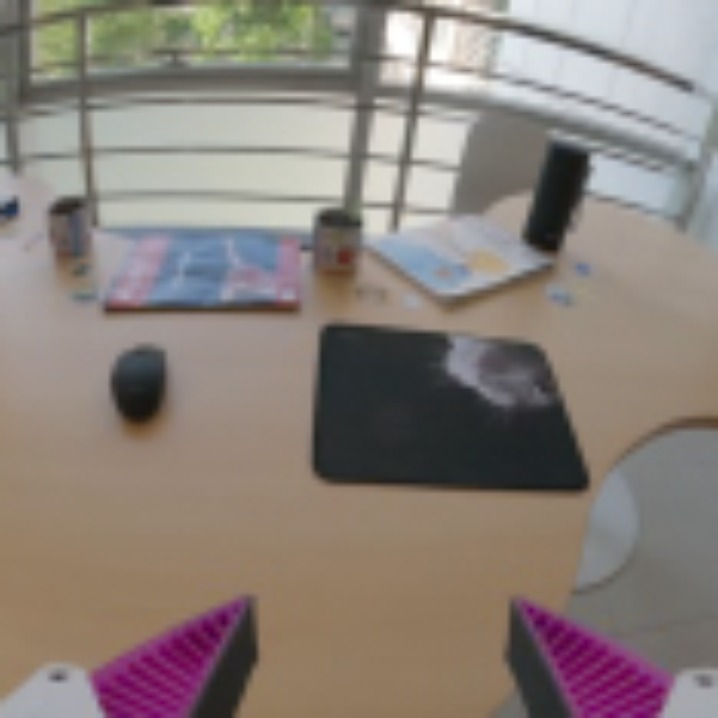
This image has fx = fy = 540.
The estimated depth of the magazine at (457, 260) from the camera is eighty-five centimetres.
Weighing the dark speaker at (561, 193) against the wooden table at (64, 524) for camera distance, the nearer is the wooden table.
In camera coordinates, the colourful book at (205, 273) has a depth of seventy-five centimetres.
